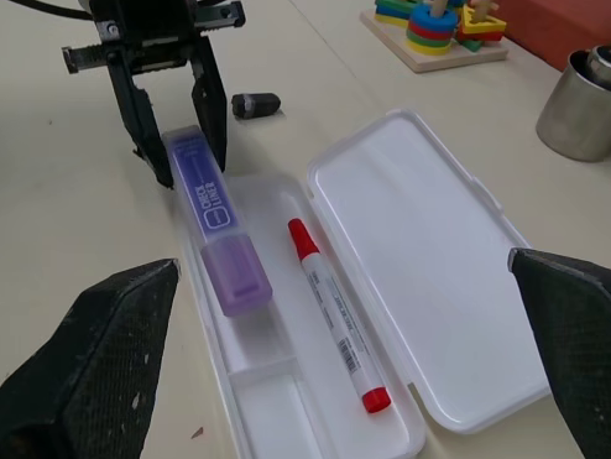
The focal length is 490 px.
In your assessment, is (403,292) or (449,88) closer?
(403,292)

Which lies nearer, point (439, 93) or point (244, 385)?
point (244, 385)

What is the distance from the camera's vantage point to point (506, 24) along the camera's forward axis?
0.588 meters

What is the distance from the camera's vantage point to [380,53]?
1.719 ft

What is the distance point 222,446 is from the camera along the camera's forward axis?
234mm

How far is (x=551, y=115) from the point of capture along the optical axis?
17.38 inches

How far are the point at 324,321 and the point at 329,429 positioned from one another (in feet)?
0.204

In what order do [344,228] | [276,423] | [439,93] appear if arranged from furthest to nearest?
[439,93] → [344,228] → [276,423]

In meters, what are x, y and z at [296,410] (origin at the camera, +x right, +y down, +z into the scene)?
(-0.005, 0.092, 0.248)

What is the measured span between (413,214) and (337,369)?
0.346 ft

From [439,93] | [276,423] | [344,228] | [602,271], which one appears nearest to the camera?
[602,271]

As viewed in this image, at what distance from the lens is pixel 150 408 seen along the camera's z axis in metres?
0.086

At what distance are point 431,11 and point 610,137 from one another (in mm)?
222

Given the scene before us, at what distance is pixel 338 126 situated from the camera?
42.0 cm

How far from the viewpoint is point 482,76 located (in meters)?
0.523

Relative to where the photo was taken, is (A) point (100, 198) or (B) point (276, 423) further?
(A) point (100, 198)

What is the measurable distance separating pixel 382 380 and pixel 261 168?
0.598ft

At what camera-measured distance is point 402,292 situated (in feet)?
0.941

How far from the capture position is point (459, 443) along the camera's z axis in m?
0.251

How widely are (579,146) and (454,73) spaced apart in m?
0.154

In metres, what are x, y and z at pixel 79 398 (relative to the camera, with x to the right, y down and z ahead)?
(-0.028, 0.021, 0.060)

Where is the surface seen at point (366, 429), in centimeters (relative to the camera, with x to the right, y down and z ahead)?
(3.1, 10.1, 24.6)

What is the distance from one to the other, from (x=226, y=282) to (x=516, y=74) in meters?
0.443
